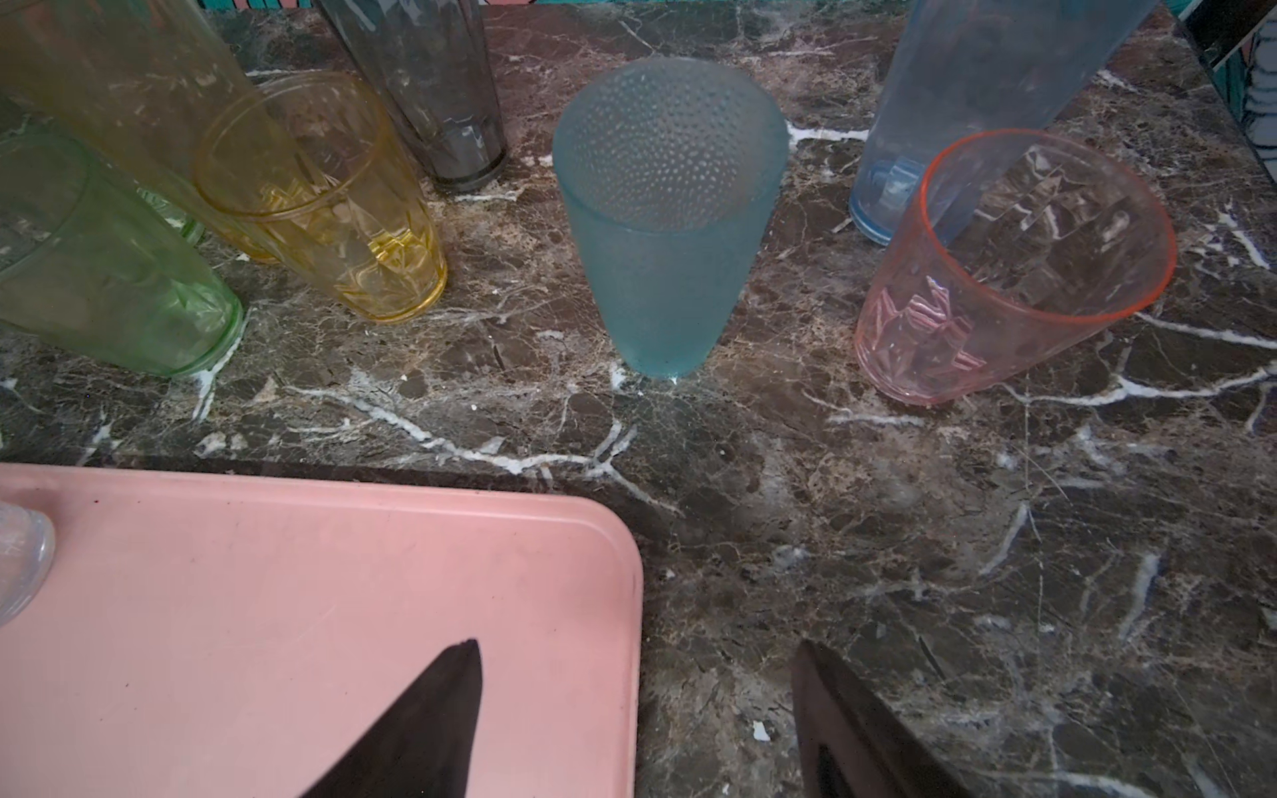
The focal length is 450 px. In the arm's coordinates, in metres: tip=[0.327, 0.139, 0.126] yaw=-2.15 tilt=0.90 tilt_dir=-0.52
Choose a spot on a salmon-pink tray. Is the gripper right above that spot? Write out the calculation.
Salmon-pink tray: at (241, 610)
Where the gripper would land: (647, 651)
Error right in the picture ≈ -0.191 m
Error up in the picture ≈ 0.017 m
Picture right, in the arm's axes = (cos(yaw), sin(yaw)) = (cos(-2.15), sin(-2.15)) = (-0.547, -0.837)
Picture up, in the arm's axes = (-sin(yaw), cos(yaw)) = (0.837, -0.547)
Move = error right × picture right + error up × picture up = -0.191 × (-0.547, -0.837) + 0.017 × (0.837, -0.547) = (0.119, 0.151) m
Target = tip + move = (0.327, 0.139) + (0.119, 0.151) = (0.446, 0.290) m
Length of the move = √(0.119² + 0.151²) = 0.192 m
Lined up (within 0.02 m)? 0.192 ≥ 0.02, so no
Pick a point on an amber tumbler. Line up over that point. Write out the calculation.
Amber tumbler: at (303, 167)
Where the gripper would land: (647, 651)
Error right in the picture ≈ -0.173 m
Error up in the picture ≈ 0.215 m
Picture right, in the arm's axes = (cos(yaw), sin(yaw)) = (cos(-2.15), sin(-2.15)) = (-0.547, -0.837)
Picture up, in the arm's axes = (-sin(yaw), cos(yaw)) = (0.837, -0.547)
Move = error right × picture right + error up × picture up = -0.173 × (-0.547, -0.837) + 0.215 × (0.837, -0.547) = (0.275, 0.027) m
Target = tip + move = (0.327, 0.139) + (0.275, 0.027) = (0.602, 0.166) m
Length of the move = √(0.275² + 0.027²) = 0.276 m
Lined up already (within 0.02 m)? 0.276 ≥ 0.02, so no
